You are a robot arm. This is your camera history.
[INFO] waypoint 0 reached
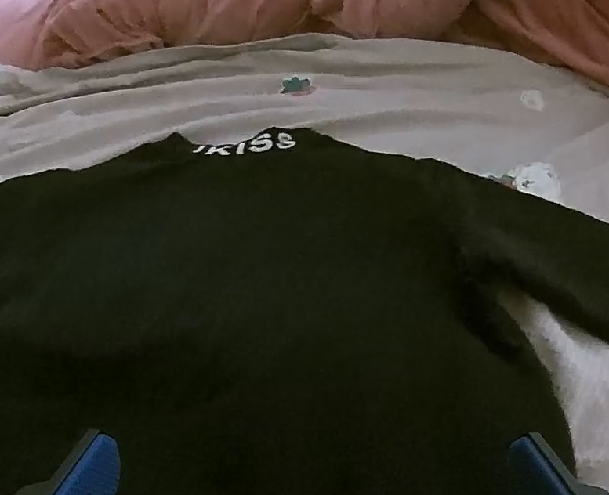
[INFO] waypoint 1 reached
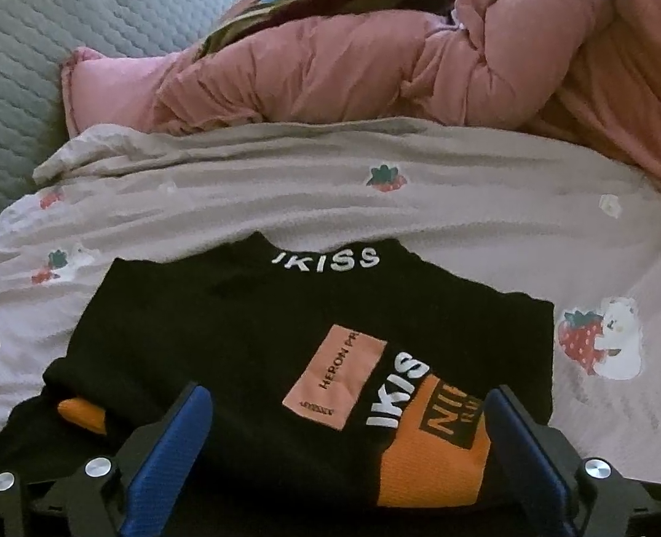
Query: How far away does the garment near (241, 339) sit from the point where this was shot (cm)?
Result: 26
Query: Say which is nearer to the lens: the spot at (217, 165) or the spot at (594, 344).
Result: spot at (594, 344)
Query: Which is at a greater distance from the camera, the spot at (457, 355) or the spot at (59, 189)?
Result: spot at (59, 189)
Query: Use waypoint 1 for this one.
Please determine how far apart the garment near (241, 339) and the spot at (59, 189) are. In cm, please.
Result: 58
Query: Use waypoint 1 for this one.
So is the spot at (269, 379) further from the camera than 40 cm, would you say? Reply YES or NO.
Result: NO
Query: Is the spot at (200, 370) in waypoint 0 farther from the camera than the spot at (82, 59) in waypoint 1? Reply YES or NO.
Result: NO
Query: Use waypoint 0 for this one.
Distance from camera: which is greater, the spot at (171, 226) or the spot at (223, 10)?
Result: spot at (223, 10)
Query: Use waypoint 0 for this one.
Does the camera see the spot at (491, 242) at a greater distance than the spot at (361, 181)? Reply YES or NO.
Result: NO
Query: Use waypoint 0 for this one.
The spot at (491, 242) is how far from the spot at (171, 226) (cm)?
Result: 22
